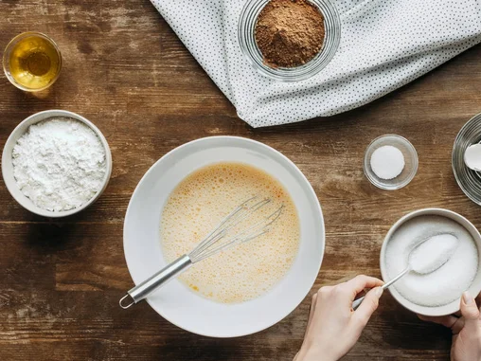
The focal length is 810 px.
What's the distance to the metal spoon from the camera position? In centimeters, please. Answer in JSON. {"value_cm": 98.7}
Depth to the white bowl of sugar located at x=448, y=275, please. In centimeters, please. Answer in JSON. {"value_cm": 99.5}
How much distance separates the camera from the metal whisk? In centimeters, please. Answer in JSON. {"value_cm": 101.1}
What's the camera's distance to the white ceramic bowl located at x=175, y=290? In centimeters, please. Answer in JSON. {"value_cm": 100.6}
